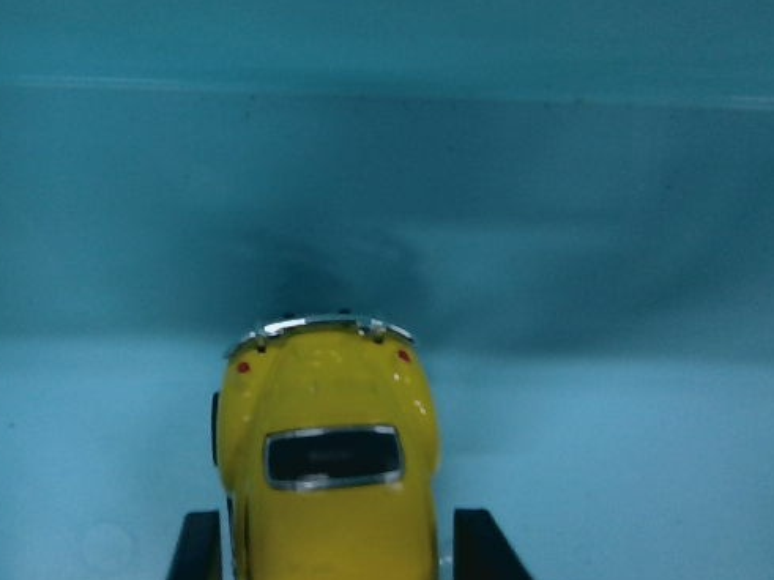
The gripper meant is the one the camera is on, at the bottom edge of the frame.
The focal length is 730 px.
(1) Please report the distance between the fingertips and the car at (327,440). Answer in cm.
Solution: 4 centimeters.
